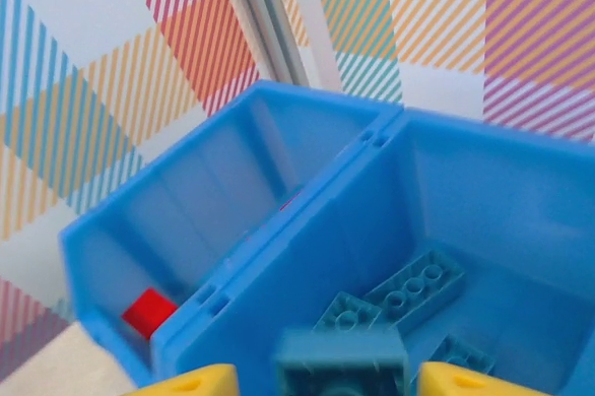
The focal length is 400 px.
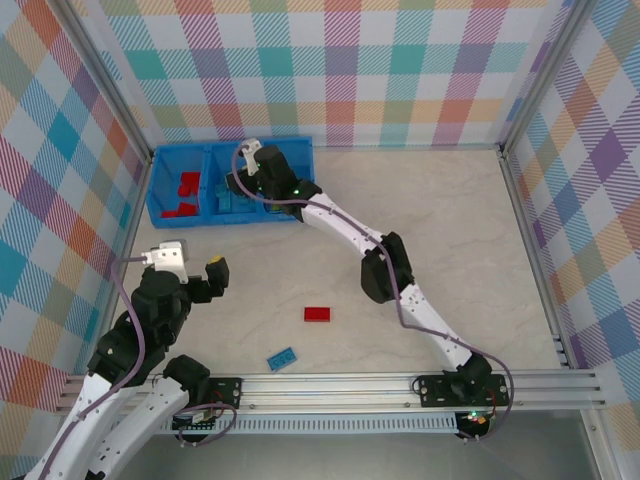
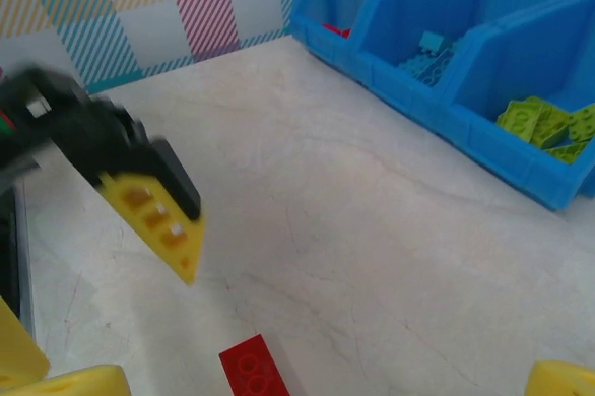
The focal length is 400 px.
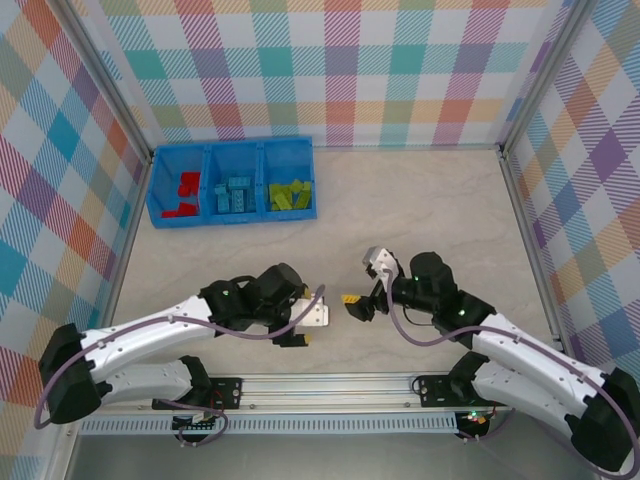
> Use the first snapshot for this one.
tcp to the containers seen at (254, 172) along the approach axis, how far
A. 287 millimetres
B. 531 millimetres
A
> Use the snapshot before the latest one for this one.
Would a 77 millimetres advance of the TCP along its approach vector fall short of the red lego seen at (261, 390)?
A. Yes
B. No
A
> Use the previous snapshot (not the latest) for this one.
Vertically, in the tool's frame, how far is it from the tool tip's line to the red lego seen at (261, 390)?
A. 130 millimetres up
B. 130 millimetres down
B
